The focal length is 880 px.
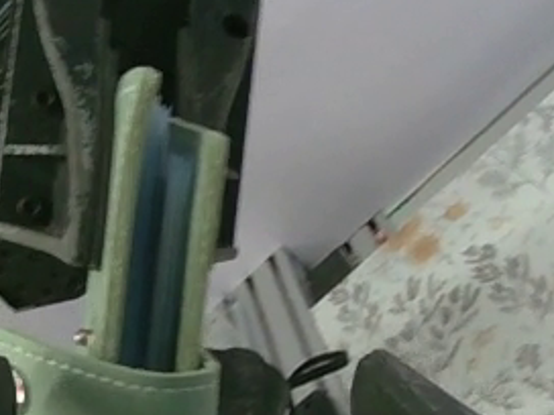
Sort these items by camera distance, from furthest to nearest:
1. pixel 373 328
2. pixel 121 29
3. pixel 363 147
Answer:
pixel 363 147
pixel 373 328
pixel 121 29

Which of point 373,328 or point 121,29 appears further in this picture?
point 373,328

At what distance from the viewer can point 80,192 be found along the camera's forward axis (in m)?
0.181

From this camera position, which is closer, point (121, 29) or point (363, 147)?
point (121, 29)

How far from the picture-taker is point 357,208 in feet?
2.744

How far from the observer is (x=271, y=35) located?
29.41 inches

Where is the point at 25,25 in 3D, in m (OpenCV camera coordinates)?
(-0.070, -0.051, 0.243)

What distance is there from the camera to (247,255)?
0.839 metres

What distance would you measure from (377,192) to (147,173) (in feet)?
2.240

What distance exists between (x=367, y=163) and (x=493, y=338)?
276 millimetres

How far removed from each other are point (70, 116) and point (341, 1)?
576 millimetres

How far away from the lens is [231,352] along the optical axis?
0.524 meters

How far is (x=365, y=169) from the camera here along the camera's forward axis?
2.687 ft

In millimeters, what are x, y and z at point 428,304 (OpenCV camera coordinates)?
(107, 70, 643)

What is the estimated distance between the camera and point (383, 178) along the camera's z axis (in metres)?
0.827

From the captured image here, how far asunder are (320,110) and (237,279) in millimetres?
185

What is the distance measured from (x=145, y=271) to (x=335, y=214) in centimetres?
68.0

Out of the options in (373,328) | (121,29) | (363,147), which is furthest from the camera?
(363,147)

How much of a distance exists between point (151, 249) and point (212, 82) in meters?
0.075

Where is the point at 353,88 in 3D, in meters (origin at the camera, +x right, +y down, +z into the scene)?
(0.063, -0.102, 0.781)

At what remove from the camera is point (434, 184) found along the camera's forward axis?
76.2cm

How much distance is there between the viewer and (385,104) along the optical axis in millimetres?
795
